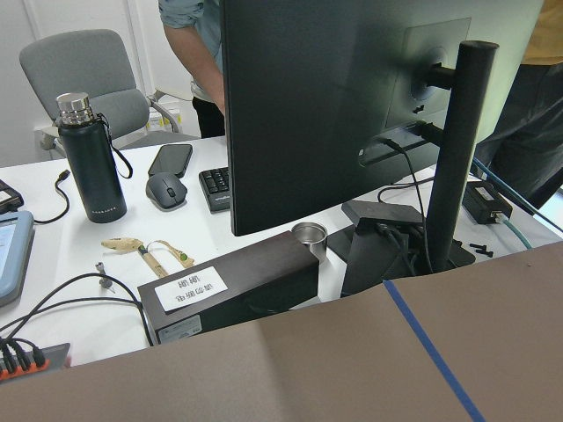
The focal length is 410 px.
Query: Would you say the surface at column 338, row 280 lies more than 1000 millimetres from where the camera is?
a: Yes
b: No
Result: b: No
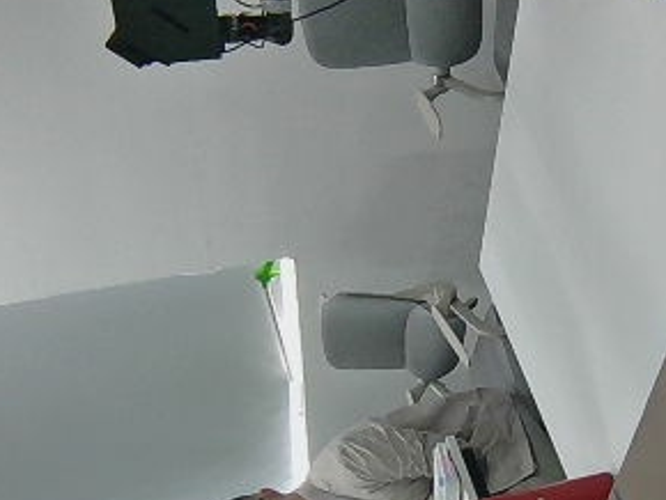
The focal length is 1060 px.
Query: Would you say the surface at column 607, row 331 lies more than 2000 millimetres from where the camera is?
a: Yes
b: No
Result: b: No
